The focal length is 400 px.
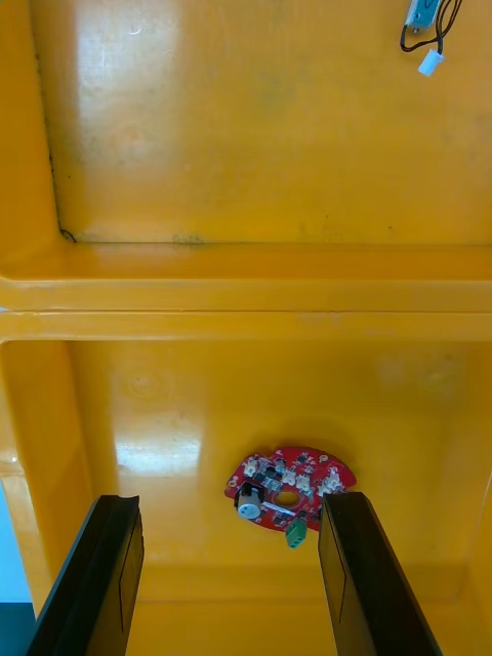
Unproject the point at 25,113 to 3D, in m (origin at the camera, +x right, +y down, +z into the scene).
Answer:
(-0.104, -0.101, 0.197)

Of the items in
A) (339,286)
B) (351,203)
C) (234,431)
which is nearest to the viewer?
(339,286)

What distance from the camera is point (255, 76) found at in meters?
0.206

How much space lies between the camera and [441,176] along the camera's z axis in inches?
8.83

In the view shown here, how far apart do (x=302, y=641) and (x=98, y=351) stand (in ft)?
0.937

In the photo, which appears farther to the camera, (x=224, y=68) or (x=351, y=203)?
(x=351, y=203)

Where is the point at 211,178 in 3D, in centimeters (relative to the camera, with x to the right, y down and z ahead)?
(-1.4, -7.7, 22.3)

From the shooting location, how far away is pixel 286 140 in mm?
217

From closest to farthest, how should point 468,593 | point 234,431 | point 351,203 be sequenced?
point 351,203
point 234,431
point 468,593

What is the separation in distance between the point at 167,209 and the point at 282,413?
0.501 feet

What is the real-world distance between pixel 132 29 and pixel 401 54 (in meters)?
0.136

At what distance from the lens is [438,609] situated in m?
0.337

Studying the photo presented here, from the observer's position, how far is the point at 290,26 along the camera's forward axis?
19.8 centimetres

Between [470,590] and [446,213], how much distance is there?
12.16 inches

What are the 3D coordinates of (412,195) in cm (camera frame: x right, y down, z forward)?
(10.0, -7.0, 22.7)

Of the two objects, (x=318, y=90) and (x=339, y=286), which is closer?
(x=339, y=286)

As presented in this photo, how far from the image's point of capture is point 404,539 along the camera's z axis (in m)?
0.319

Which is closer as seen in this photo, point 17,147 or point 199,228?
point 17,147

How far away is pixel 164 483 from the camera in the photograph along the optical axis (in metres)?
0.296

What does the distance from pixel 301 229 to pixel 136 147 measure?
0.102 metres

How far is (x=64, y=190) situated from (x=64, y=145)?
0.024m

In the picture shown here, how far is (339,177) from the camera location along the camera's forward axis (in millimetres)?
224

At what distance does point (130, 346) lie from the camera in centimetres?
25.6
